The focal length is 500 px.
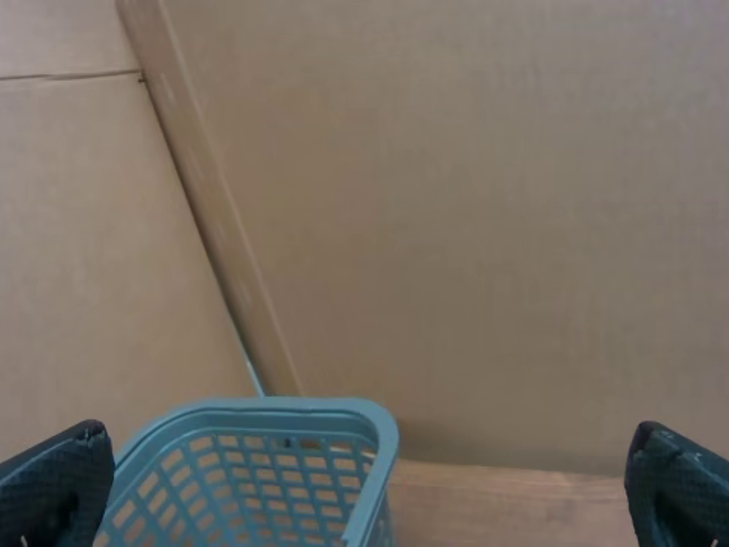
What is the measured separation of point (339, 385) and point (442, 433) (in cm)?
18.3

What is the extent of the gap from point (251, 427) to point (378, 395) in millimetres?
298

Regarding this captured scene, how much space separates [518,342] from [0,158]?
2.080 feet

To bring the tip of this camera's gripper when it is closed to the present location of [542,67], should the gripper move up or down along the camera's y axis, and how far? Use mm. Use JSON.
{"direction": "up", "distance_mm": 238}

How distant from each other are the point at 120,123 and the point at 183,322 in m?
0.301

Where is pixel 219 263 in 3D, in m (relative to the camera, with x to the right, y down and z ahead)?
(-0.238, -0.016, 0.810)

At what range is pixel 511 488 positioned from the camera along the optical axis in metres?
0.683

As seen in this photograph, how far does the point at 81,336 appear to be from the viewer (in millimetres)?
589

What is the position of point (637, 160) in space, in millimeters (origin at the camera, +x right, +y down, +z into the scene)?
(272, -113, 491)

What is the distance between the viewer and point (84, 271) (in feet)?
1.967

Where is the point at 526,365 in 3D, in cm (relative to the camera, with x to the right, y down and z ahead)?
(21.4, 12.2, 65.4)

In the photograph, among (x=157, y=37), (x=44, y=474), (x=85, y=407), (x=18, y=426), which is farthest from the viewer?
(x=157, y=37)

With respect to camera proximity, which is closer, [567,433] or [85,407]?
[85,407]

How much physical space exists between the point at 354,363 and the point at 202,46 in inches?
19.67

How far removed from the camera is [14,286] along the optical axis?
518 millimetres

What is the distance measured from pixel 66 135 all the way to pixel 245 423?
1.324 feet

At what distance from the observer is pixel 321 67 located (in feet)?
1.903

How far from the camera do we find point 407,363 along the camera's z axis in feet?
2.416

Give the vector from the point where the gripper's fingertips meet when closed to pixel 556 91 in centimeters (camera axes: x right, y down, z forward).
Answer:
(19.3, -21.5, 39.7)

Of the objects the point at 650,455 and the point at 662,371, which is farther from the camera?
the point at 662,371

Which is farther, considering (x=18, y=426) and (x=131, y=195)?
(x=131, y=195)

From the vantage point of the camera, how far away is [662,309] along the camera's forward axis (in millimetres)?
548

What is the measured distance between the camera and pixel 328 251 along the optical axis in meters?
0.701

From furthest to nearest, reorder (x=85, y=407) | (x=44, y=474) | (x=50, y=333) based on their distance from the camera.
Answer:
(x=85, y=407)
(x=50, y=333)
(x=44, y=474)

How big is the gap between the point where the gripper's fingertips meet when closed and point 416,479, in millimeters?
708

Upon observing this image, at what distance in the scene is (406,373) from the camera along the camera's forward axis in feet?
2.446

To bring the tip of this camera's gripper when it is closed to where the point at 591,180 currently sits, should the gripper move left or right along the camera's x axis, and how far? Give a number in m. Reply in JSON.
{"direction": "right", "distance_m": 0.239}
